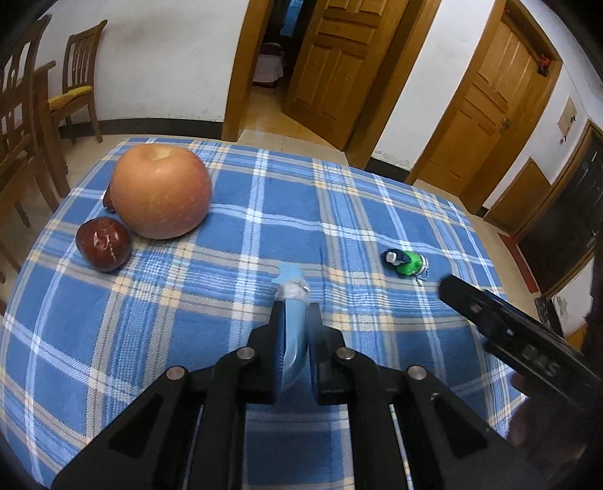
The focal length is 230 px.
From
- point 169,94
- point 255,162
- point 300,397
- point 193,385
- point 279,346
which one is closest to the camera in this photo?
point 193,385

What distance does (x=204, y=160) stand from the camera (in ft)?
0.742

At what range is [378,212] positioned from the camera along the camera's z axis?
0.795ft

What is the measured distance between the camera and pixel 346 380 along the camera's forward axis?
69mm

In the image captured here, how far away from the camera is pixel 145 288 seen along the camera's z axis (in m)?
0.126

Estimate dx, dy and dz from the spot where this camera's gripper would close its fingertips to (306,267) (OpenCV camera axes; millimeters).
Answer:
(6, -21, 41)

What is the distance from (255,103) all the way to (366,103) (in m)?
1.250

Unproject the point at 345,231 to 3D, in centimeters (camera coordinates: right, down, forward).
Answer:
(4.2, -1.6, 20.9)

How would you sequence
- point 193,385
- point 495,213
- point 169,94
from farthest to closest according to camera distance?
point 495,213
point 169,94
point 193,385

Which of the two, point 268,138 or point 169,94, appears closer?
point 169,94

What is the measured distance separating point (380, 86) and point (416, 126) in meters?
0.353

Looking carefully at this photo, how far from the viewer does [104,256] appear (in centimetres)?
11.0

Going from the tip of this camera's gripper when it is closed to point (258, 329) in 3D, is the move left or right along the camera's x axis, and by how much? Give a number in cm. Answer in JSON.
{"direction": "left", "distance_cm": 1.7}

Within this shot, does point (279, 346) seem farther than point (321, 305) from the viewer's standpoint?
No

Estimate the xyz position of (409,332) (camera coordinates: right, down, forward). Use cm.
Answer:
(8.6, 6.5, 15.8)

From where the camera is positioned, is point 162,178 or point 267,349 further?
point 162,178

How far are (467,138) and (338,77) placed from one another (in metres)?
1.194

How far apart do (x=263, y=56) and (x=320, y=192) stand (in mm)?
3133

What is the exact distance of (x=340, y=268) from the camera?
0.181m

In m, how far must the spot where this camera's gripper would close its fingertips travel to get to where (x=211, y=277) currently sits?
0.062

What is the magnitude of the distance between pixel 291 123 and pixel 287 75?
1.625 meters

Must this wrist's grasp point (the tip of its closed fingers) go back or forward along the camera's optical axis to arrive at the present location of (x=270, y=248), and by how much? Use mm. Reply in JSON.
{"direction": "forward", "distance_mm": 44}

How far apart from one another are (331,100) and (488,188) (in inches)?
64.67

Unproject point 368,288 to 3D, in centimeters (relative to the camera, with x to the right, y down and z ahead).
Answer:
(5.5, 3.0, 17.5)

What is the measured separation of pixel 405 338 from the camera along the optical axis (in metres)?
0.154

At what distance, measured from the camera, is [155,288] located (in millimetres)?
130

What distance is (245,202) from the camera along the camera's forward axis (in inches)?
7.78
